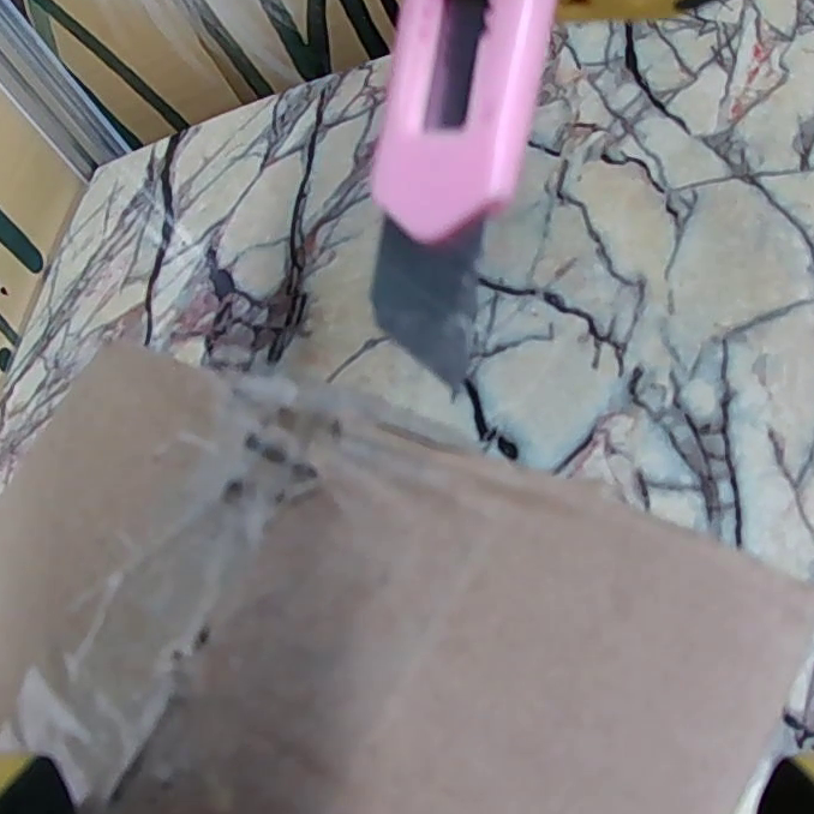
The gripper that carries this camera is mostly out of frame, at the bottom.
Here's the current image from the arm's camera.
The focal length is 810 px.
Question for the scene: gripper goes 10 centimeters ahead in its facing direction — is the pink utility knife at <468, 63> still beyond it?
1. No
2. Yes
1.
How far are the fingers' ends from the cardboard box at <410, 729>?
12 millimeters
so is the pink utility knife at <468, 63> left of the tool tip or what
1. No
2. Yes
1.
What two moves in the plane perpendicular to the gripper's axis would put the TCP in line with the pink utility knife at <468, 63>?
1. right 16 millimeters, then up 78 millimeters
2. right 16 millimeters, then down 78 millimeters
1.
